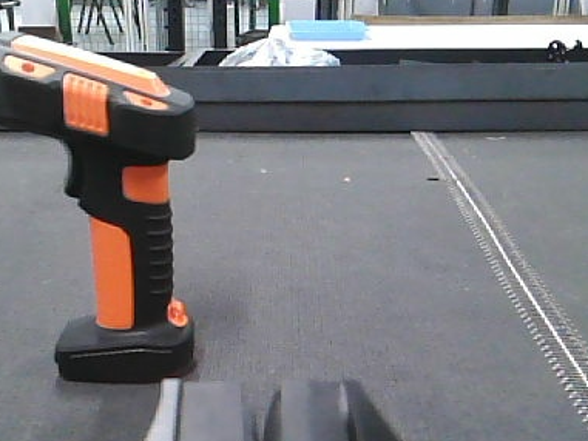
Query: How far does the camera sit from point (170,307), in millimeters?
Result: 441 mm
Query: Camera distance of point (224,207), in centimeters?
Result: 71.4 cm
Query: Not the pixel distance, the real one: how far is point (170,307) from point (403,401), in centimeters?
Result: 14.0 cm
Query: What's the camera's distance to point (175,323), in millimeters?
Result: 437 mm
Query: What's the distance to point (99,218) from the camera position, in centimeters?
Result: 40.5 cm
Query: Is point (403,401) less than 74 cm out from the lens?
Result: Yes
